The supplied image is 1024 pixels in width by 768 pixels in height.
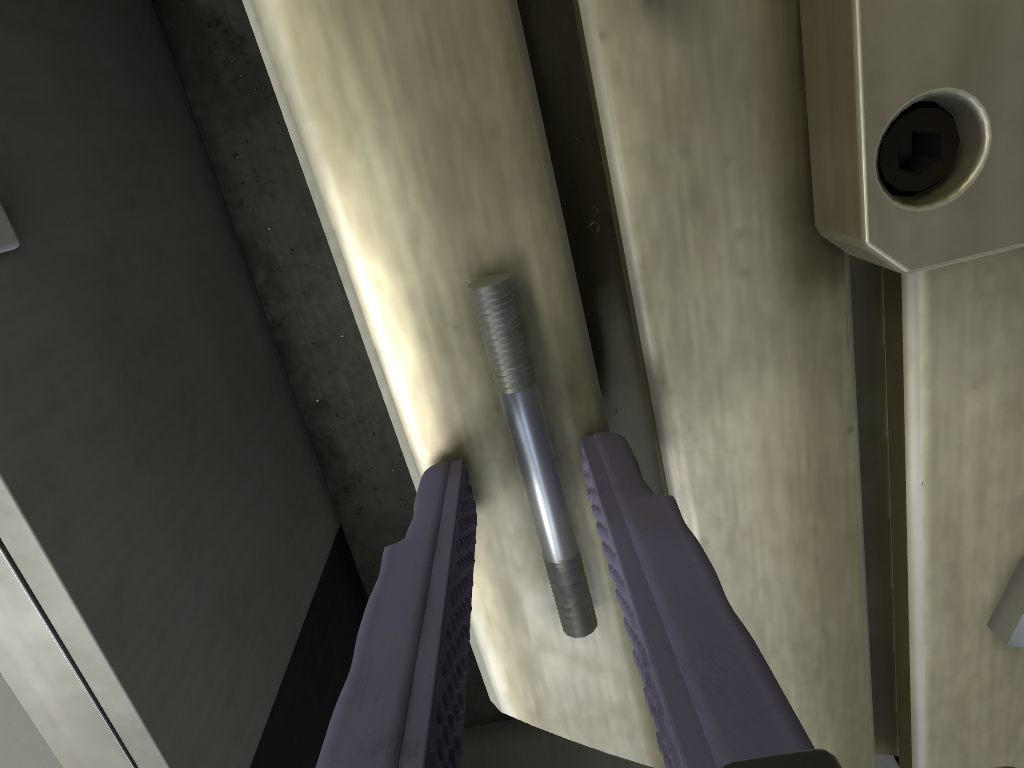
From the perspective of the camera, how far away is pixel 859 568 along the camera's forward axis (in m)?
0.183

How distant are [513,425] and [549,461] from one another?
0.013 meters

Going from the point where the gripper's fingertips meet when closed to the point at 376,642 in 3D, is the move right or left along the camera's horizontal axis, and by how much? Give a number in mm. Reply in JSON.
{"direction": "left", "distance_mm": 25}

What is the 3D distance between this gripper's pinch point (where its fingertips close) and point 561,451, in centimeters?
1.1

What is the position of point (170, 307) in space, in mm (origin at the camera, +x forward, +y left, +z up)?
(554, 291, 65)

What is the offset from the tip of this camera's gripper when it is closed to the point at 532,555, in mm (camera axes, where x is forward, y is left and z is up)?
(11, -2, -23)

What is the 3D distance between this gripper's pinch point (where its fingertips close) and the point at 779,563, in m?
0.077

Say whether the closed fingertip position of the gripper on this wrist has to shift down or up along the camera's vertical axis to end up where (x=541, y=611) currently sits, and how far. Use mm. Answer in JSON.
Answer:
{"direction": "down", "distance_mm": 41}

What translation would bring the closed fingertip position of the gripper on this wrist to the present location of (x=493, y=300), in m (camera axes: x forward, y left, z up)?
(-0.025, 0.008, 0.042)

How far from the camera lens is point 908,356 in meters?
0.161

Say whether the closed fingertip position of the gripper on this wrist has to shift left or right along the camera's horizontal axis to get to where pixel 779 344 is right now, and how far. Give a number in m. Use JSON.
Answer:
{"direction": "right", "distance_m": 0.061}

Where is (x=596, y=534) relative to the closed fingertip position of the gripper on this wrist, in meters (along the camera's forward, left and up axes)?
(0.009, -0.019, -0.017)

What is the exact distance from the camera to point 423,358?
0.509ft

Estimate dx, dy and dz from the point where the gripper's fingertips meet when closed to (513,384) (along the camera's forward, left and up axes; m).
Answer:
(-0.018, 0.004, 0.024)

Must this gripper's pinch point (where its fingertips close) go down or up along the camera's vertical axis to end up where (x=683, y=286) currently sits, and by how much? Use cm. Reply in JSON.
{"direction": "up", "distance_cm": 4.6}

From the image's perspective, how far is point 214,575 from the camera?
1.767ft

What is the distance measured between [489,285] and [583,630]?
0.098m

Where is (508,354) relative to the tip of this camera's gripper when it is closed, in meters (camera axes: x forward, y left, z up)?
(-0.021, 0.005, 0.030)

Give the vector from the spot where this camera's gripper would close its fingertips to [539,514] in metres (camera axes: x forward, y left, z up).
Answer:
(-0.004, -0.003, -0.009)
